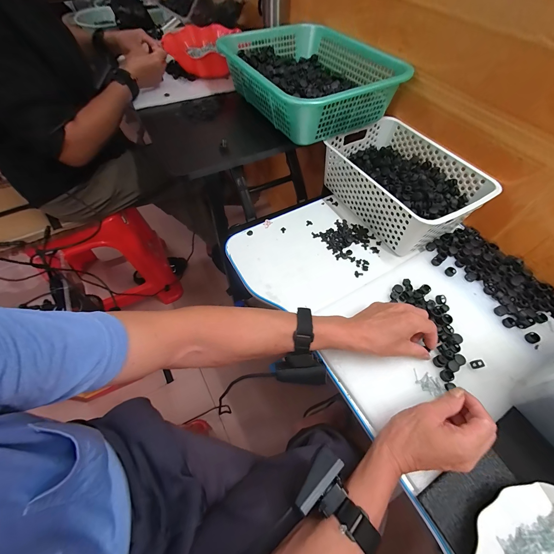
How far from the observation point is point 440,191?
537mm

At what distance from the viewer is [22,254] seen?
0.75 m

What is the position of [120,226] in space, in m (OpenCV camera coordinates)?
(-0.531, -0.171, 0.898)

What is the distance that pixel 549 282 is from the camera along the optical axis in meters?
0.49

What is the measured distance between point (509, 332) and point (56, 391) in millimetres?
614

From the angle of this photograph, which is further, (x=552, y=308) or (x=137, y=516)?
(x=552, y=308)

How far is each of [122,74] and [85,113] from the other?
0.531 ft

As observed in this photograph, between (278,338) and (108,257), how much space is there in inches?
54.06

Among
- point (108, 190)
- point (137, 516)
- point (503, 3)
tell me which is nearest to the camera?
point (137, 516)

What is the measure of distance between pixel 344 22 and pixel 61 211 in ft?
3.02

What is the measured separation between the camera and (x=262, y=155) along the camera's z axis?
1.796 feet

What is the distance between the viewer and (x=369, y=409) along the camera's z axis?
379 mm

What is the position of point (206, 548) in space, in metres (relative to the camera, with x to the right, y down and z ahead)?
(-0.087, 0.336, 0.327)

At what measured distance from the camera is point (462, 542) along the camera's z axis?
0.29 metres

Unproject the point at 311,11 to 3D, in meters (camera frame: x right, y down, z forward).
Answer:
(0.093, -0.718, 0.716)

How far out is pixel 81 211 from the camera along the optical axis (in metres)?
0.74

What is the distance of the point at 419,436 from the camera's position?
30.4 cm

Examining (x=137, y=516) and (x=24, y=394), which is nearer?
(x=24, y=394)

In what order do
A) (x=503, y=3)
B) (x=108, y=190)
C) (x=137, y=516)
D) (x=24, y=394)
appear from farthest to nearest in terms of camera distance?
(x=108, y=190) → (x=503, y=3) → (x=137, y=516) → (x=24, y=394)

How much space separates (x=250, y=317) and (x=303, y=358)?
0.301 ft

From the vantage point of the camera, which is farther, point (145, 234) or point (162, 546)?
point (145, 234)

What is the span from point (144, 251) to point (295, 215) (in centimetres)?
70.3

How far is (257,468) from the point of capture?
0.40 m
